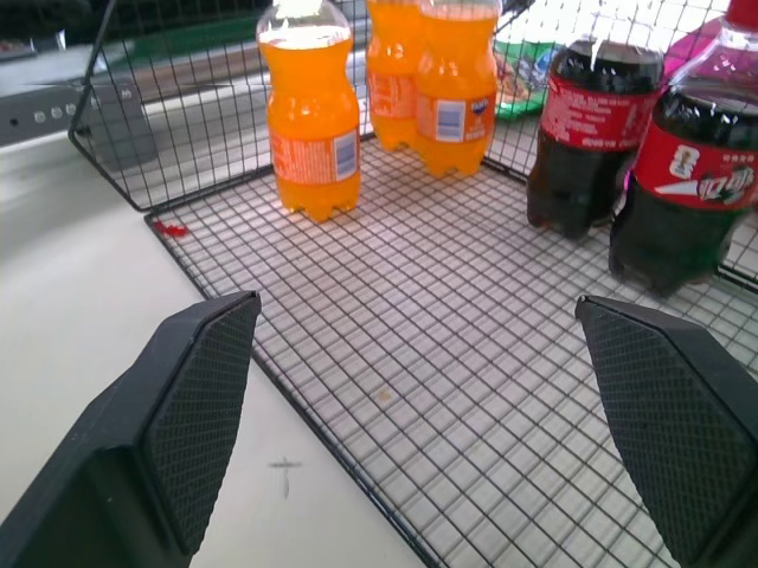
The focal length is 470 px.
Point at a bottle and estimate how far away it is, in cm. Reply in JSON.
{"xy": [303, 34], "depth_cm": 26.5}
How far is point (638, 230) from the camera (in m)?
0.255
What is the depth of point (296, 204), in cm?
33.6
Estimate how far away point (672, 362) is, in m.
0.071
